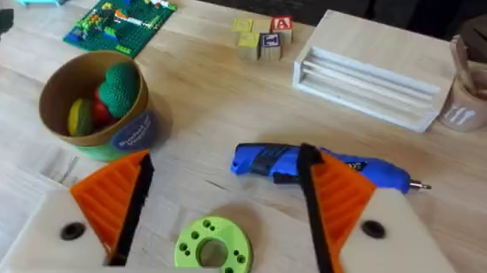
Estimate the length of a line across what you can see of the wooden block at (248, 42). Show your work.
Actual size ≈ 4.5 cm
Edges: (248, 33), (248, 59)
Size in the image = 59 - 33 = 26 px
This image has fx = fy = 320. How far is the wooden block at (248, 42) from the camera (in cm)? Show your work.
Depth = focal length * actual size / size in the image = 320 * 4.5 / 26 = 55.4 cm
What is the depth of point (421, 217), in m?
0.385
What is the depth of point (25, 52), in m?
0.656
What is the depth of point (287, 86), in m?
0.512
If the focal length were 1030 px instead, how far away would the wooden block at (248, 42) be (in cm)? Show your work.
Depth = focal length * actual size / size in the image = 1030 * 4.5 / 26 = 178.3 cm
